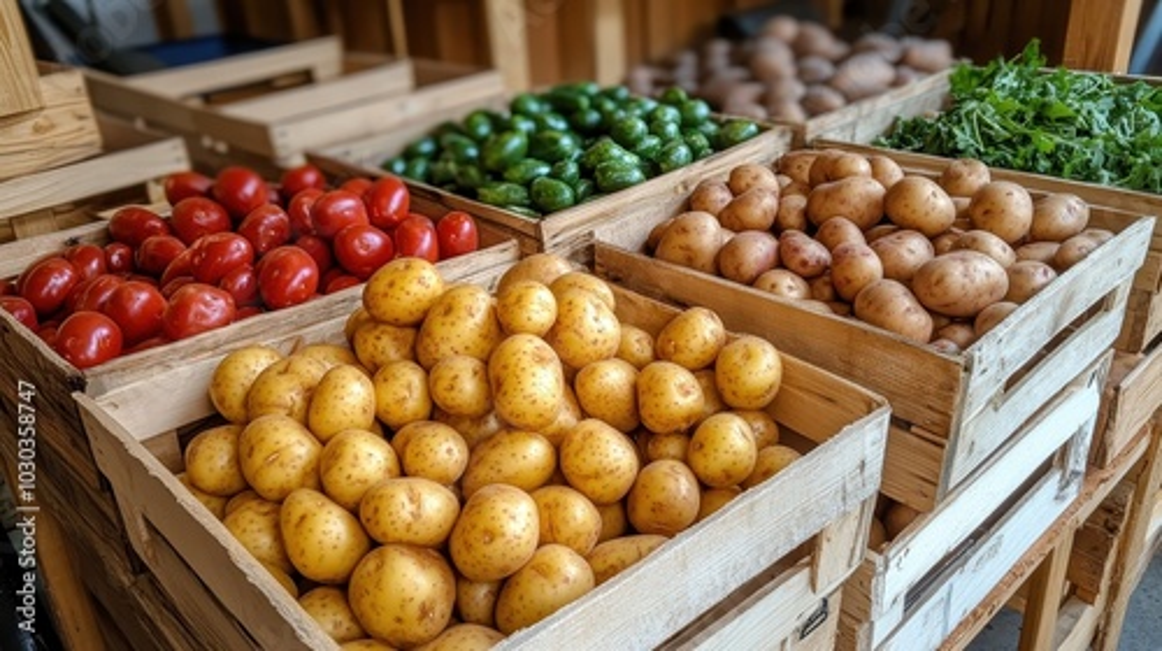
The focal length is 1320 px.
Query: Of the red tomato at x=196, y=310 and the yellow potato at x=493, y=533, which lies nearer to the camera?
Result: the yellow potato
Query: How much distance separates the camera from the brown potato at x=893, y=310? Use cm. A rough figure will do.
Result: 114 cm
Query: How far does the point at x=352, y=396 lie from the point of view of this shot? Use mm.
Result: 1037 mm
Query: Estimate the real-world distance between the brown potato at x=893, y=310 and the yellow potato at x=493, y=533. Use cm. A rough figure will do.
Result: 42 cm
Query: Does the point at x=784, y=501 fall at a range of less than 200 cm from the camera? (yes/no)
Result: yes
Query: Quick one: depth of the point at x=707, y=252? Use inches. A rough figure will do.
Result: 50 in
